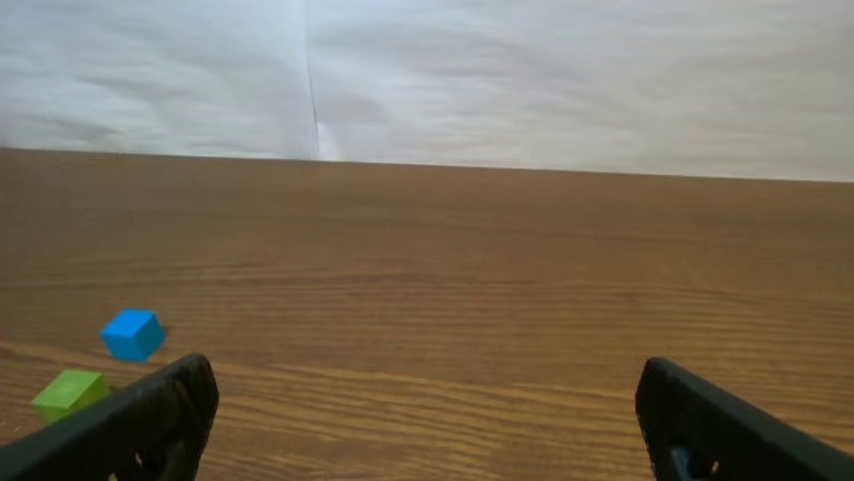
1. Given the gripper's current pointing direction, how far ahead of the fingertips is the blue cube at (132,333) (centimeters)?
~17.2 centimeters
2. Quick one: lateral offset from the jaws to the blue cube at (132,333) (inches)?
Left: 8.6 inches
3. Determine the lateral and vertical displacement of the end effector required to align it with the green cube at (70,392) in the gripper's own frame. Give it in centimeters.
Left: 22.3 centimeters, then down: 13.4 centimeters
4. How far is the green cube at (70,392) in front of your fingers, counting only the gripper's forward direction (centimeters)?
~11.6 centimeters
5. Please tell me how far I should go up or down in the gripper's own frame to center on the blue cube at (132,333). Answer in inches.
Down: 5.2 inches
